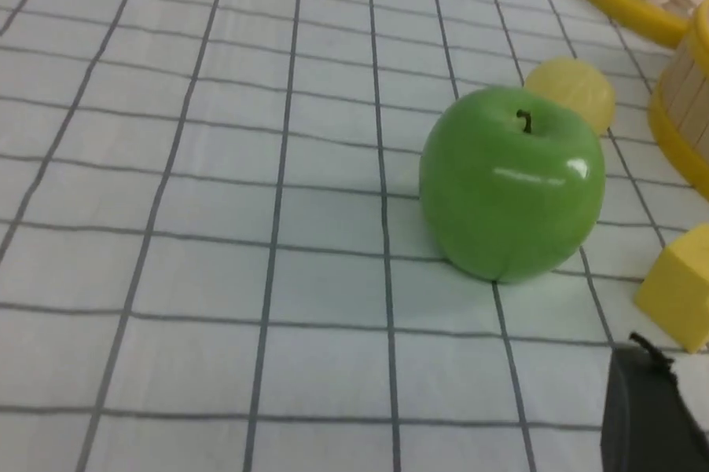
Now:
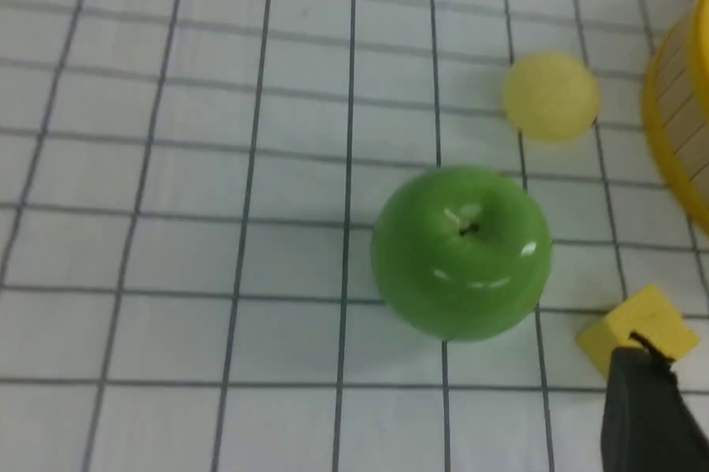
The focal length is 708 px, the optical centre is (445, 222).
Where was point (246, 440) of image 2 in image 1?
[290, 376]
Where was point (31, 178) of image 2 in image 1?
[59, 139]
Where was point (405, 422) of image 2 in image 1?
[467, 367]
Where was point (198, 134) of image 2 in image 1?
[231, 118]
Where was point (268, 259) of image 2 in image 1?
[306, 218]
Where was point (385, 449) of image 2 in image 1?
[447, 392]
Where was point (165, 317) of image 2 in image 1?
[198, 259]
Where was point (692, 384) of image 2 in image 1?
out of view
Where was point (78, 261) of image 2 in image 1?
[104, 208]
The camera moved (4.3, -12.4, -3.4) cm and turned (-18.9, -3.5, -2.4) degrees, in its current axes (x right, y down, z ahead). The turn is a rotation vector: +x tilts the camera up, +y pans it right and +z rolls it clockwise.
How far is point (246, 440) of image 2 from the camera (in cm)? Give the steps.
Same point in image 1: (290, 376)
Lens distortion: small
Without the rotation = (290, 376) rotated by (18.9, 3.5, 2.4) degrees = (336, 134)
Disparity in y = 134 − 440 = -306 px
Pixels from centre = 134 − 222 = -88 px
Depth = (focal length × move down − pixels from centre × move ahead) ÷ disparity = (708 × (-12.4) − (-88) × (-3.4)) ÷ (-306) = (-8779.2 − 299.2) ÷ (-306) = -9078.4 ÷ (-306) = 29.7 cm
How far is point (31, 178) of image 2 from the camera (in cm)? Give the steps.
Same point in image 1: (59, 139)
Lens distortion: small
Without the rotation = (59, 139) rotated by (18.9, 3.5, 2.4) degrees = (87, -127)
Disparity in y = -127 − 178 = -305 px
Pixels from centre = -127 − 222 = -349 px
Depth = (focal length × move down − pixels from centre × move ahead) ÷ disparity = (708 × (-12.4) − (-349) × (-3.4)) ÷ (-305) = (-8779.2 − 1186.6) ÷ (-305) = -9965.8 ÷ (-305) = 32.7 cm
